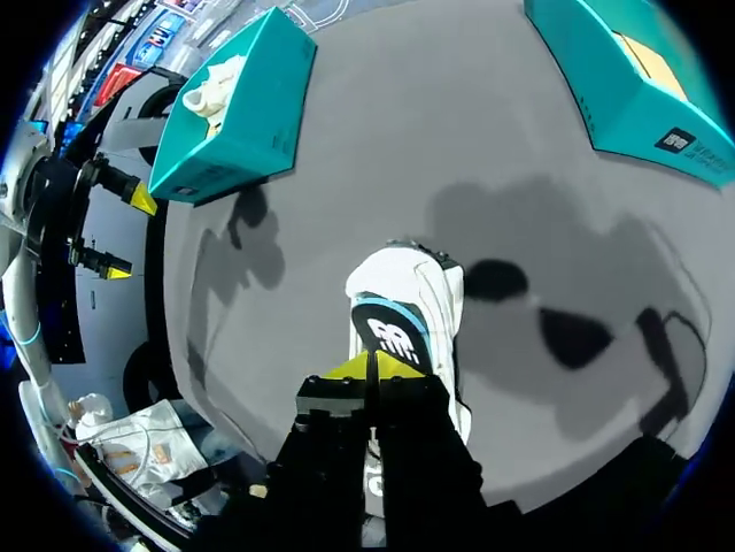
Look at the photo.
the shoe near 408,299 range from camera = 15.5 cm
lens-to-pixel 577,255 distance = 18.7 cm
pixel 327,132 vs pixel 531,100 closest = pixel 531,100
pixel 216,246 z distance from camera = 42.3 cm
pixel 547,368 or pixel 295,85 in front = pixel 547,368
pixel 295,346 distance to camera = 33.0 cm
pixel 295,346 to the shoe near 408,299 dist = 24.2 cm
